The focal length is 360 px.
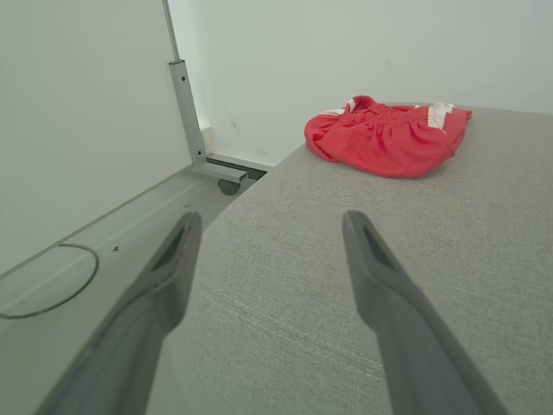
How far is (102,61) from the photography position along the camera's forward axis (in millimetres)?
791

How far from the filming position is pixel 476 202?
0.321 m

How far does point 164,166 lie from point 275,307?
31.80 inches

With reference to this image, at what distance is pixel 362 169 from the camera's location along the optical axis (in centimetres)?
39.2

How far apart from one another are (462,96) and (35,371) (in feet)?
3.176

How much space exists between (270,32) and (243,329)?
0.769 m

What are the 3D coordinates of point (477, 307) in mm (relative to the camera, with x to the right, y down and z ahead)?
(141, 70, 244)

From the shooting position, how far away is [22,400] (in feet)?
1.832

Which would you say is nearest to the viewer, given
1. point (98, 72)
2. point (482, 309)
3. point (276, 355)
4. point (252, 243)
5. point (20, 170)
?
point (482, 309)

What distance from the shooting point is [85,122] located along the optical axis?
795 mm

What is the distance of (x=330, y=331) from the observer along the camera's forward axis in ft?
0.866

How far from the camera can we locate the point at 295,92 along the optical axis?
0.893 meters

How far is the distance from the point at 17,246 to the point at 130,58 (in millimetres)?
505

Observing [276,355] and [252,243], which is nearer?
[276,355]

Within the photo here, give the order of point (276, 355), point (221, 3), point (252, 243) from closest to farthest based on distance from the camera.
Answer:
point (276, 355)
point (252, 243)
point (221, 3)

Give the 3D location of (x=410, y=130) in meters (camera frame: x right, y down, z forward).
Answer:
(0.142, -0.082, 0.374)

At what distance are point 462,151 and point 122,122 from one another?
77.2 cm

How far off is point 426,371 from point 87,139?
897 millimetres

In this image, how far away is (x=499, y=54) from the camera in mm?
637

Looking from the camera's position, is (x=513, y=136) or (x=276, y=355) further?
(x=513, y=136)

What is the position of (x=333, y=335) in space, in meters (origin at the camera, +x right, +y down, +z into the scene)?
(0.043, 0.096, 0.262)

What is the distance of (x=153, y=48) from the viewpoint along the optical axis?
2.908 ft

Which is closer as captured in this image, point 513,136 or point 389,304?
point 389,304
